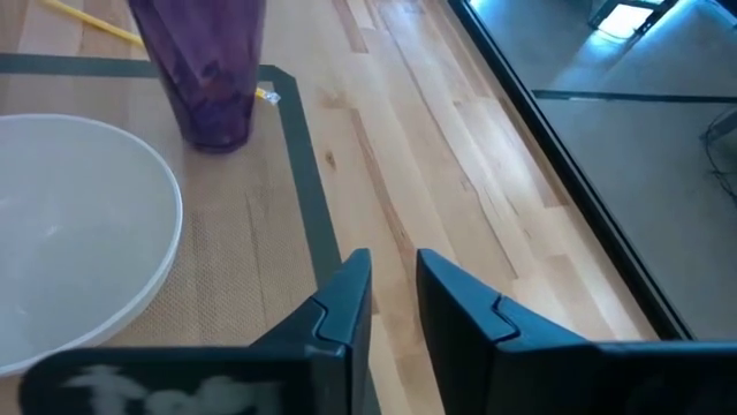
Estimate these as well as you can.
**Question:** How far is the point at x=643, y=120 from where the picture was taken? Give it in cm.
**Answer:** 231.3 centimeters or so.

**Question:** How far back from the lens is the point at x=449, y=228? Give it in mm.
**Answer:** 362 millimeters, roughly.

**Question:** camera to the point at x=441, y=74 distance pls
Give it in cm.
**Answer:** Around 49.4 centimeters.

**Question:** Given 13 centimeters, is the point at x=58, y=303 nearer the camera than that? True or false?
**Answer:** false

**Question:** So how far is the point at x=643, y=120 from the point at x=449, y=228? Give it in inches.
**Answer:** The distance is about 102.6 inches.

